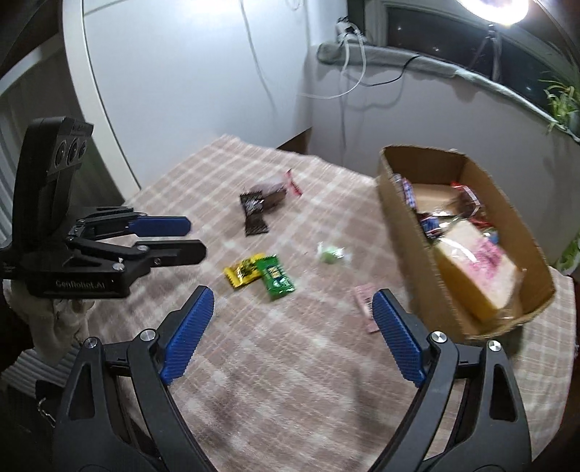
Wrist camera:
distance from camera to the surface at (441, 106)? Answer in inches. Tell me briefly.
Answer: Approximately 17.4 inches.
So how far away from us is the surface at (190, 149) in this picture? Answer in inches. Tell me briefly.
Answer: Somewhere near 16.9 inches.
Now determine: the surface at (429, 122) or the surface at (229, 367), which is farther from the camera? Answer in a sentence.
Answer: The surface at (429, 122) is more distant.
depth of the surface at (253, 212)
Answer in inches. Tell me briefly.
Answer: Approximately 10.1 inches.
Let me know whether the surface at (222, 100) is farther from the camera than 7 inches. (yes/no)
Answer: Yes.
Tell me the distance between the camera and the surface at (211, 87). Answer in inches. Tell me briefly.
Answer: About 15.6 inches.
